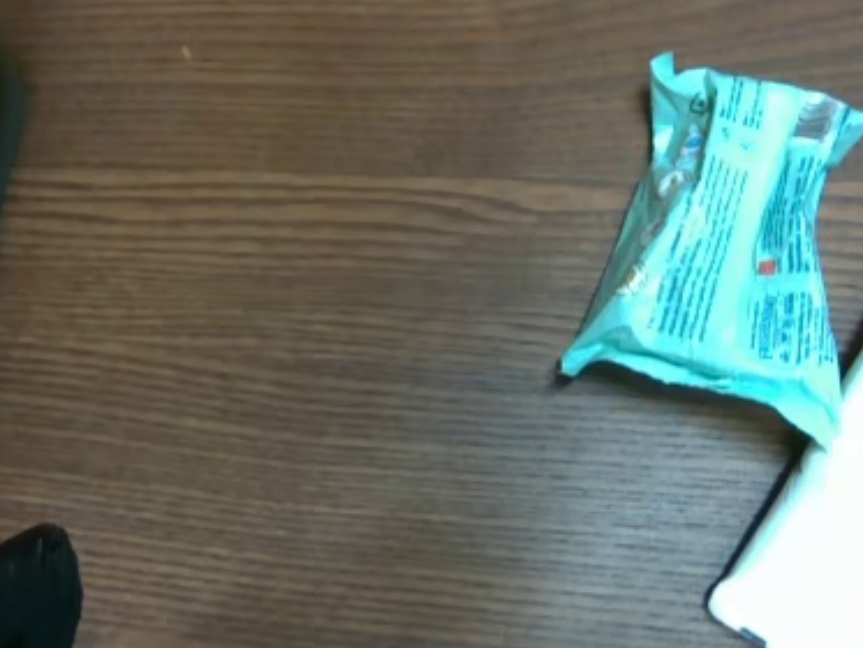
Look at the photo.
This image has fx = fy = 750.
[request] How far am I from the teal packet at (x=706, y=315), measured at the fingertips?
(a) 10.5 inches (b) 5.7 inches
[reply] b
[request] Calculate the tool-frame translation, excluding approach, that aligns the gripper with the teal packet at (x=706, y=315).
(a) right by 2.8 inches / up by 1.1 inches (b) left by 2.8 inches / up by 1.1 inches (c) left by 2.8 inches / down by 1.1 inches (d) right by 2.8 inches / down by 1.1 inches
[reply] d
